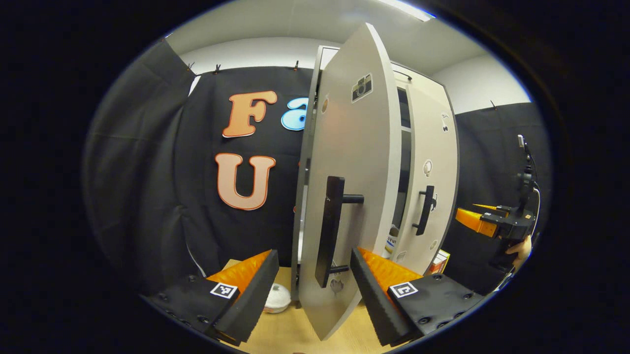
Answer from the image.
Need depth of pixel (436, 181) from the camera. Close to 37.2 cm.
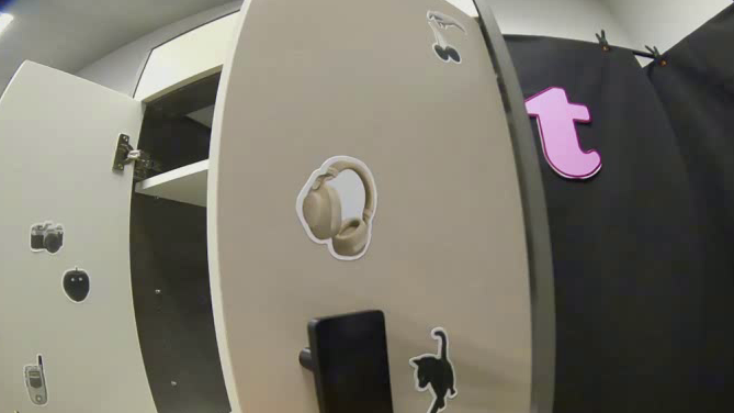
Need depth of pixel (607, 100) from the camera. Close to 71.6 cm.
